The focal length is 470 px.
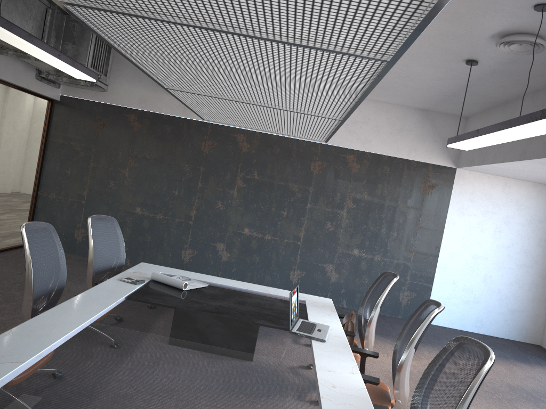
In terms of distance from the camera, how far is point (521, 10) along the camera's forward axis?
351 centimetres

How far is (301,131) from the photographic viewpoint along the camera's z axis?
15.5 ft

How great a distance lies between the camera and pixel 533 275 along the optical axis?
7551mm

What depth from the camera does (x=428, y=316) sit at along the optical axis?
3002 mm

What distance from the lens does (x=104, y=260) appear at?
429 centimetres

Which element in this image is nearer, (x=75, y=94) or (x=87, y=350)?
(x=87, y=350)

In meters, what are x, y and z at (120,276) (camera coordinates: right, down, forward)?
(-1.28, 0.60, 3.97)

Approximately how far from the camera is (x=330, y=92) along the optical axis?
2.67m

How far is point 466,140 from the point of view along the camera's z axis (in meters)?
4.32

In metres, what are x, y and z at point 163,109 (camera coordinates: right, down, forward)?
(-1.76, -1.53, 7.64)

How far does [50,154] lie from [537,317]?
8.29m

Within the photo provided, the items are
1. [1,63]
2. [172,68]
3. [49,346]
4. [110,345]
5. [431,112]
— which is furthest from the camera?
[431,112]

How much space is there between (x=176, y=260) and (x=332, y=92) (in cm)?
562

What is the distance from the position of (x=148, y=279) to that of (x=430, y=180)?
16.8 ft

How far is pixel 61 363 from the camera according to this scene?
218cm

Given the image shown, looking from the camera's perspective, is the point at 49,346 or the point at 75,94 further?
the point at 75,94

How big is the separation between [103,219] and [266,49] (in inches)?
115

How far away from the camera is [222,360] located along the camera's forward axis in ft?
8.46

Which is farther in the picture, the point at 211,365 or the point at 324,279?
the point at 324,279

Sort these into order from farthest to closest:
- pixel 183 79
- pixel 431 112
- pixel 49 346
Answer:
pixel 431 112 > pixel 183 79 > pixel 49 346

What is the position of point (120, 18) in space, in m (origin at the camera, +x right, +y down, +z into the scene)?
(-0.64, -0.79, 2.00)

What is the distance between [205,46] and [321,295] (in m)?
6.01

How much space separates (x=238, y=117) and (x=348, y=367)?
2641 millimetres
